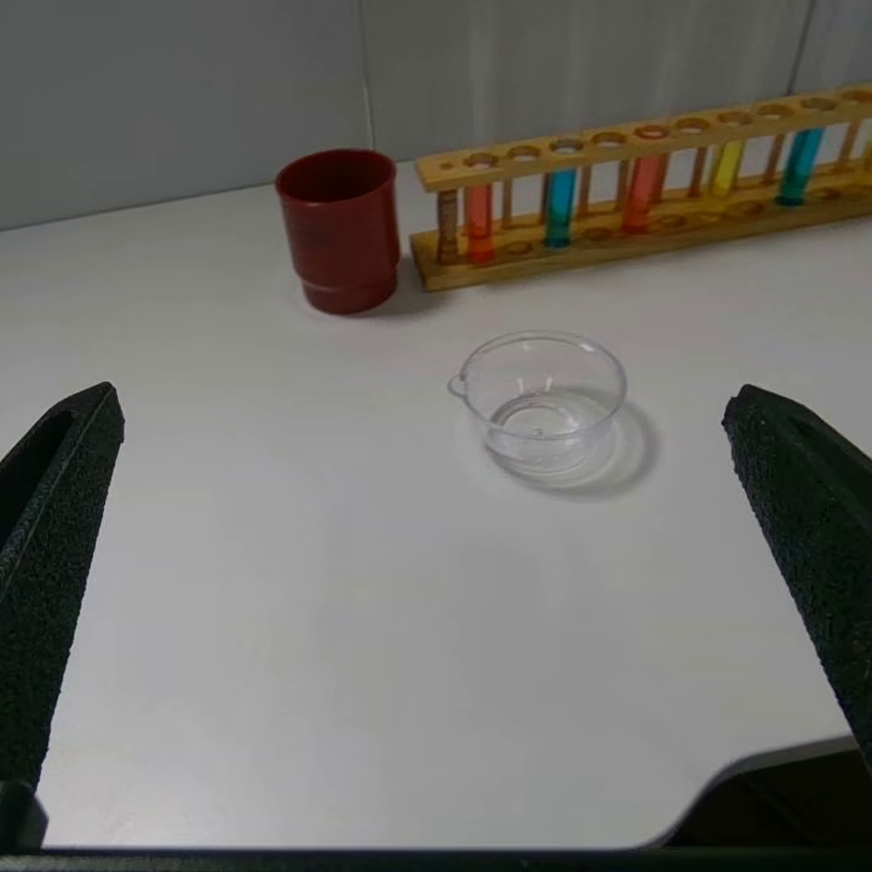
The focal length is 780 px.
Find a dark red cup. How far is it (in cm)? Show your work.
Pixel: (339, 228)
Edges: (334, 149), (342, 315)
Apparent span = sqrt((342 - 334)^2 + (315 - 149)^2) = 166 px
Actual span: about 11.6 cm
Distance = focal length * actual span / apparent span = 780 * 11.6 / 166 = 54.5 cm
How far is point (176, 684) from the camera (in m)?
0.36
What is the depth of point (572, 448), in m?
0.43
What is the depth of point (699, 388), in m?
0.46
